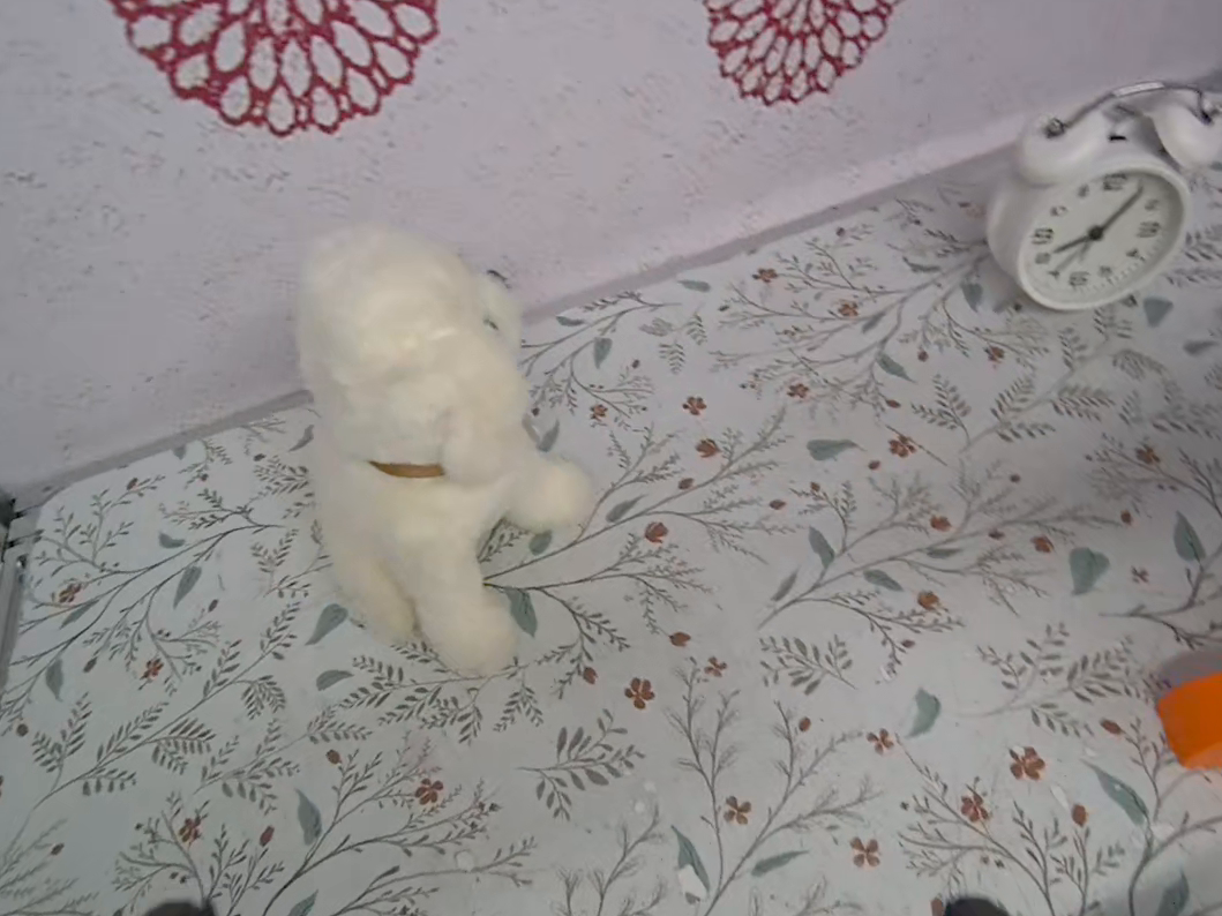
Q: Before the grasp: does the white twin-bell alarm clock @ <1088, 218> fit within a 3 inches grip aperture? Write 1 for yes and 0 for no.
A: 0
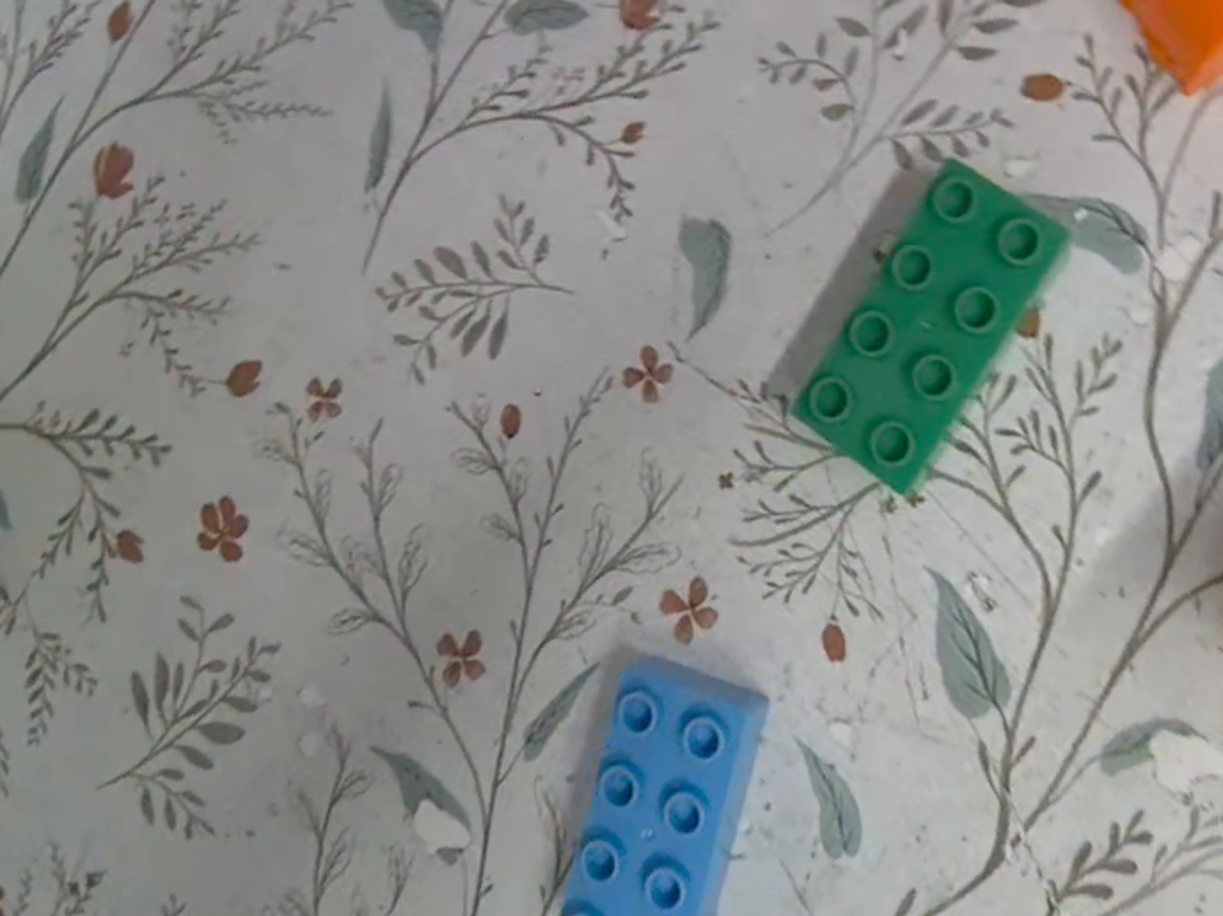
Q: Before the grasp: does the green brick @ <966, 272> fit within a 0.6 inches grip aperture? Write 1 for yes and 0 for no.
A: 0
